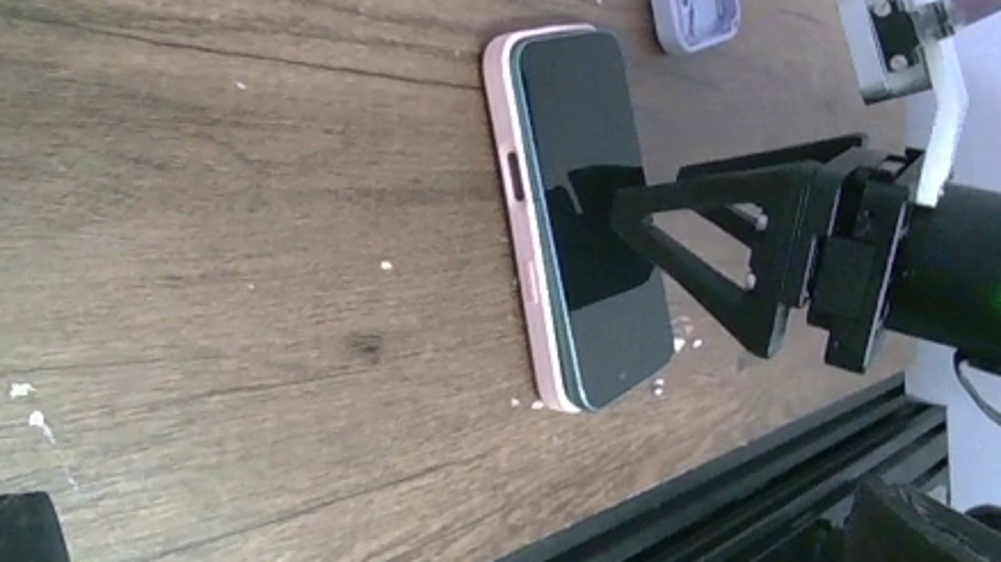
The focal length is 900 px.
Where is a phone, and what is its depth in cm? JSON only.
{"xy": [599, 327], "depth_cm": 36.5}
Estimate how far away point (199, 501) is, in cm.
24.6
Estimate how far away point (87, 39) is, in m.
0.229
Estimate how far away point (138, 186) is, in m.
0.238
